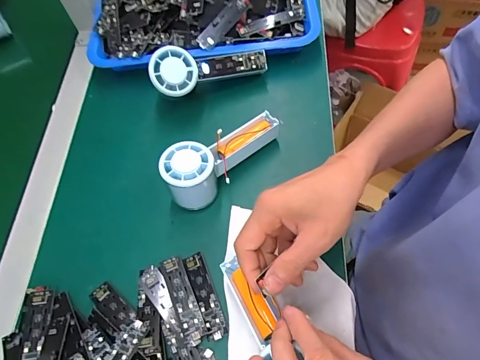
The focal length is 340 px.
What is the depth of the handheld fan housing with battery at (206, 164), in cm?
39.1
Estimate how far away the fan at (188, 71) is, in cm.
43.9
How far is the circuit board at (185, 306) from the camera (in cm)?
34.6
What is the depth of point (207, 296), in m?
0.344
